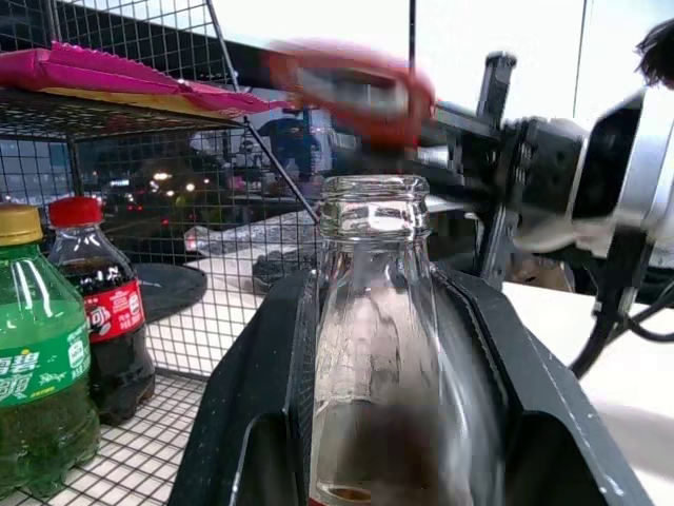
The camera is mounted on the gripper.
Prompt: how much further is the spot at (x=74, y=232) than the spot at (x=401, y=475) from the cam
Answer in meters.
Response: 0.197

Prompt: Now determine: the spot at (x=457, y=308) or the spot at (x=93, y=296), which is farther from the camera?
Response: spot at (x=93, y=296)

Prompt: How far is it from the spot at (x=20, y=474) over to the spot at (x=93, y=296), in meters?
Response: 0.107

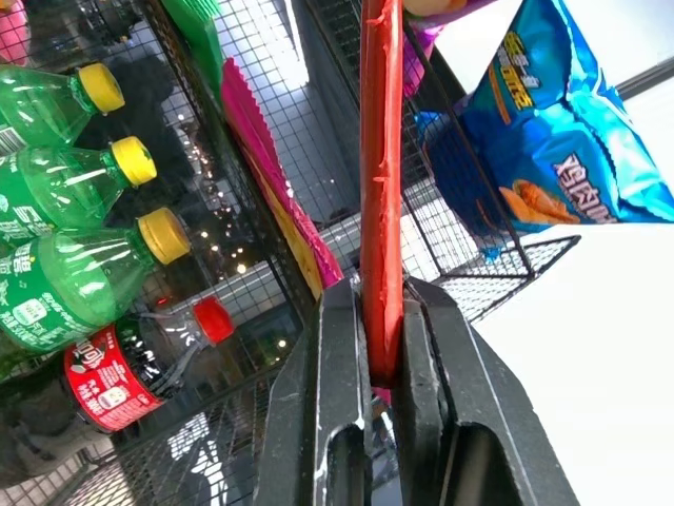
Prompt: Now determine: the spot at (x=653, y=185) or the spot at (x=470, y=99), which is farther from the camera?
Response: spot at (x=470, y=99)

Prompt: How far is it from the spot at (x=531, y=128) over to the spot at (x=470, y=99), in meters?
Response: 0.072

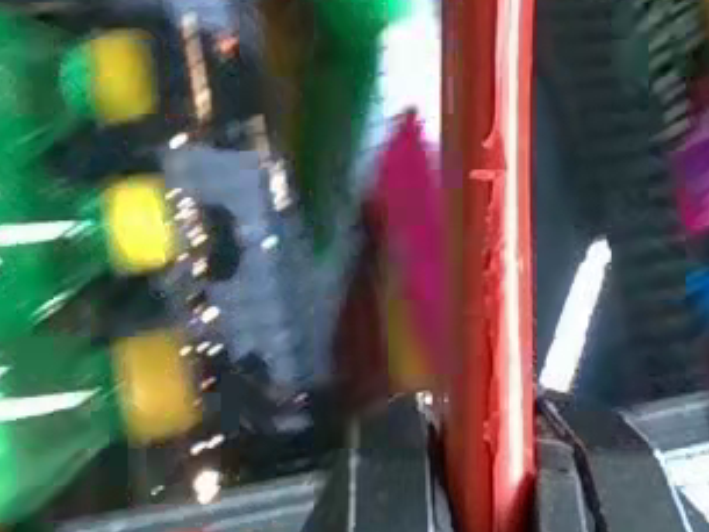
Prompt: How far is it from the spot at (x=510, y=444) over to the spot at (x=5, y=393), in meters?
Response: 0.196

